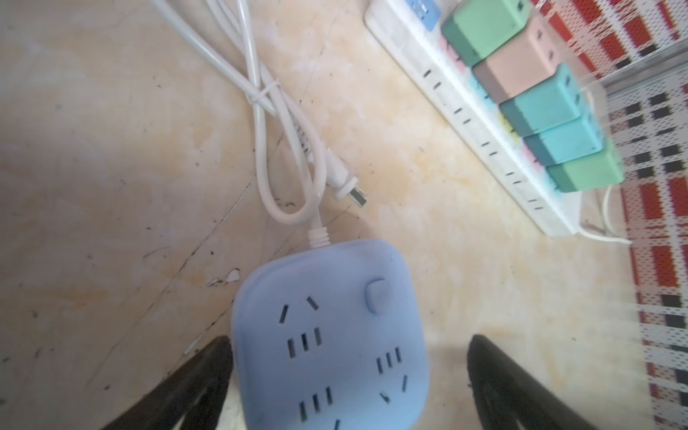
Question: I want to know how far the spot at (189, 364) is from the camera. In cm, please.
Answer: ~7.8 centimetres

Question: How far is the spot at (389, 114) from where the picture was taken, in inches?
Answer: ~7.8 inches

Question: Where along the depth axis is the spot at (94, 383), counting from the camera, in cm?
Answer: ~9.6 centimetres

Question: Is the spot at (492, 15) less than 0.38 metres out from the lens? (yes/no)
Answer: yes

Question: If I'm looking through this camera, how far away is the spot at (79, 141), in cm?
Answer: ~10.5 centimetres

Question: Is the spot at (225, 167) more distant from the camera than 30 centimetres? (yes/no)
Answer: no

